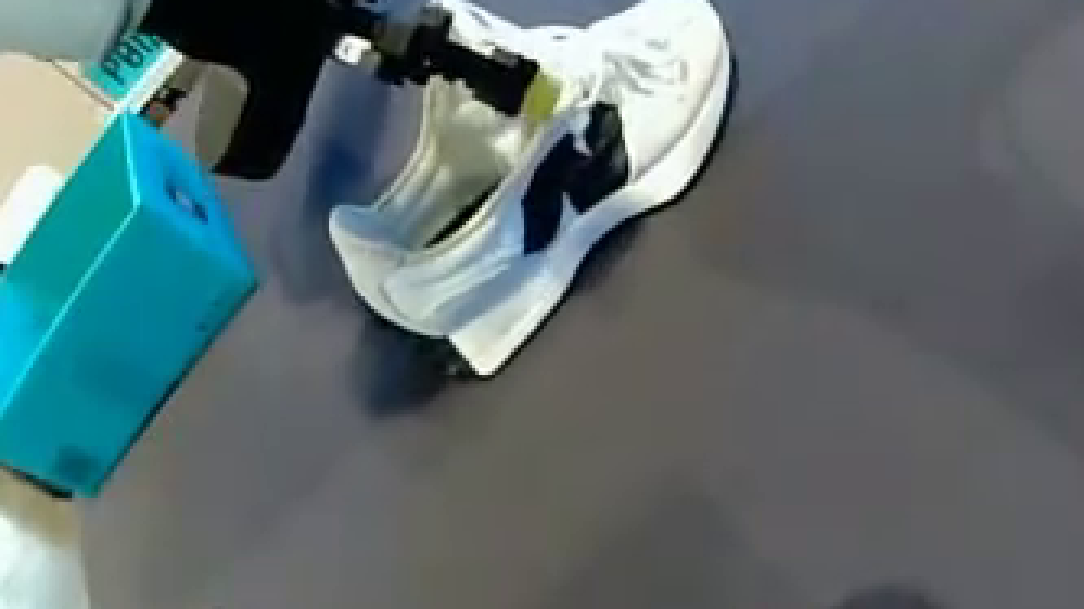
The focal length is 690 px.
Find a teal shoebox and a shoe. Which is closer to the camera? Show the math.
Teal shoebox: pixel (128, 275), depth ≈ 52.8 cm
Shoe: pixel (470, 249), depth ≈ 35.5 cm
Compare the depths: 35.5 < 52.8
Closer: shoe
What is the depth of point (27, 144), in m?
2.135
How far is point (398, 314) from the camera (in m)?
0.369
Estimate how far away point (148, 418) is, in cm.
61.8
